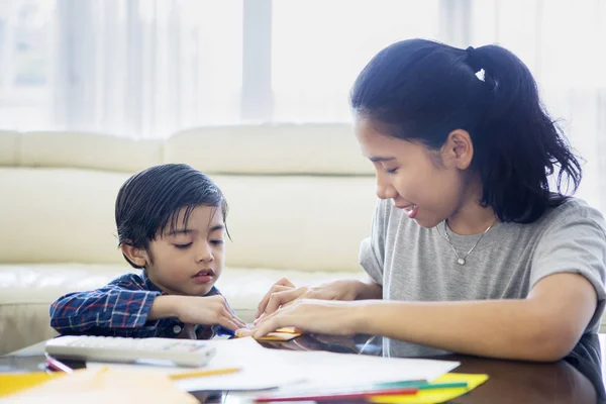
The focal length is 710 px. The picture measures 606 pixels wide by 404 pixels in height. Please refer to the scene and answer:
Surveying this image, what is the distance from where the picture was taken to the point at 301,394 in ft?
2.18

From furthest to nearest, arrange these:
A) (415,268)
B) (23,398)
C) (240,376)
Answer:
(415,268) > (240,376) > (23,398)

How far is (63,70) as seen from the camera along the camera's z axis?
3365mm

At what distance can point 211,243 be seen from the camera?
1.30 metres

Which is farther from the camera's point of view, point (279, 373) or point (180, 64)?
point (180, 64)

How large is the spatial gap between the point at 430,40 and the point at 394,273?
43 centimetres

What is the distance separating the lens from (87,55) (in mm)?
3359

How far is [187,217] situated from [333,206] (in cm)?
136

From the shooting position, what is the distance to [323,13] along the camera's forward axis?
10.8 ft

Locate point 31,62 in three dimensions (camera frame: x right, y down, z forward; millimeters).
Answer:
(-1295, -668, 3410)

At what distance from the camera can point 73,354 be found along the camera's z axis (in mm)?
827

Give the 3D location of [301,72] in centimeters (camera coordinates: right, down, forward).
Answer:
(-1, -60, 332)

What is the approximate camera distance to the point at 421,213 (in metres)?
1.14

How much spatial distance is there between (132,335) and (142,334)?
19 mm

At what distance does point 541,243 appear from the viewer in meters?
1.04

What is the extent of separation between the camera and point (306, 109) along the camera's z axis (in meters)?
3.33

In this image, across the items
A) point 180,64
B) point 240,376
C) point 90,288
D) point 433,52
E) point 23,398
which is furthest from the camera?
point 180,64

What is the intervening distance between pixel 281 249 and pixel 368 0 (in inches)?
53.5

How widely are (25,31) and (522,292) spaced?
9.71 ft

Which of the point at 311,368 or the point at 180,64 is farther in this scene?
the point at 180,64

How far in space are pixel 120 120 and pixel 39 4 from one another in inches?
26.6

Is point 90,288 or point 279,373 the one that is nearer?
point 279,373

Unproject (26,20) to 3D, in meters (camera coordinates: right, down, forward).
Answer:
(-1.31, -0.86, 3.38)
